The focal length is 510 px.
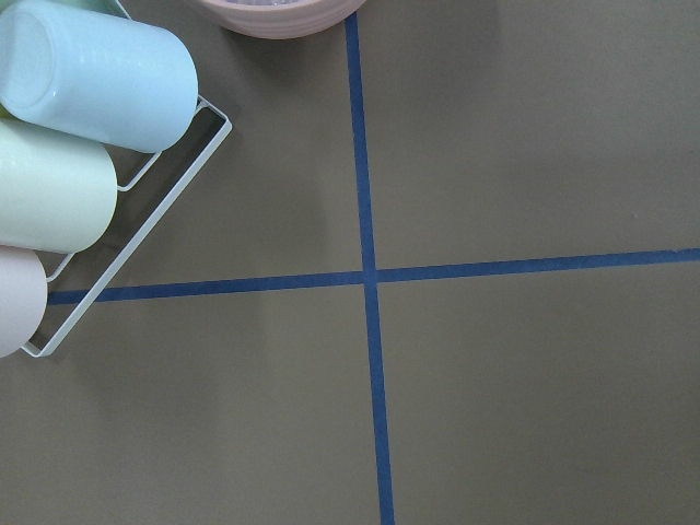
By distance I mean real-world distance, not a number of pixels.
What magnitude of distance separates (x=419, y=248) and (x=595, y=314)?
0.461 feet

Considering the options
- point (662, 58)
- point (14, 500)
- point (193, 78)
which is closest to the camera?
point (193, 78)

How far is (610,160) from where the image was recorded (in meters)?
0.393

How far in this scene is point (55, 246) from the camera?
0.285 m

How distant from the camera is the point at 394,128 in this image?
1.299ft

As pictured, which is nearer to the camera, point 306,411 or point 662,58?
point 306,411

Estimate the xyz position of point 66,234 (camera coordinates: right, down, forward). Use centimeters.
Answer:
(-15.8, -1.7, 28.2)

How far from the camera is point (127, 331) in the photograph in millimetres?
380

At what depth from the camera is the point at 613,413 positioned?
1.230 ft

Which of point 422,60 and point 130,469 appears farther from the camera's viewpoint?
point 422,60

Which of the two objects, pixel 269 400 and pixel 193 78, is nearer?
pixel 193 78

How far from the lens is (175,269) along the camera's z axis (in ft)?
1.263

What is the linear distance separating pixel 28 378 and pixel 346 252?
10.01 inches

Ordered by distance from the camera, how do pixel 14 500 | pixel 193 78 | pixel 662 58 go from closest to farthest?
pixel 193 78 < pixel 14 500 < pixel 662 58

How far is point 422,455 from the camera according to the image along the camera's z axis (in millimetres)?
372

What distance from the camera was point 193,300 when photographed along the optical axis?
38.3 centimetres

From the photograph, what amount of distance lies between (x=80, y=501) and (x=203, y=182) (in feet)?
0.825

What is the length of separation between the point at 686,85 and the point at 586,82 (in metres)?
0.079

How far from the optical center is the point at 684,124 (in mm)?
396

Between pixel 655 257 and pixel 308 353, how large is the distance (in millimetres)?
273

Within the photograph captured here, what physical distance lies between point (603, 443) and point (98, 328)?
0.383 meters

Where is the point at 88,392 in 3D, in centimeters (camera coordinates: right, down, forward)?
(-19.4, 9.4, 37.6)

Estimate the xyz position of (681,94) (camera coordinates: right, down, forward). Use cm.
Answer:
(26.1, -13.5, 39.9)
